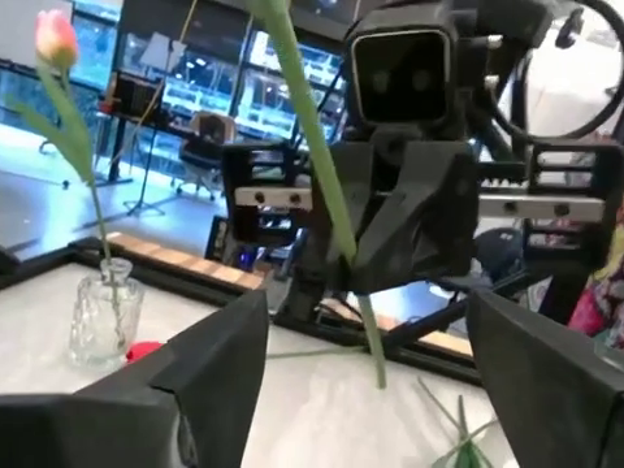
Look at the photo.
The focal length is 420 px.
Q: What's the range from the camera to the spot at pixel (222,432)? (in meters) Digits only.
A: 0.076
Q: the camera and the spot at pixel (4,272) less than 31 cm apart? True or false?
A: False.
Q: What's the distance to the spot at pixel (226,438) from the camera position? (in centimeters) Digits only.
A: 7.8
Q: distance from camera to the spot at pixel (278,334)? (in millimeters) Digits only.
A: 616
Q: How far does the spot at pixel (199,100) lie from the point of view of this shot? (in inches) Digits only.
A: 169.4
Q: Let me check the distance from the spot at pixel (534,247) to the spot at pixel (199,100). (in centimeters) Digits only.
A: 450.1
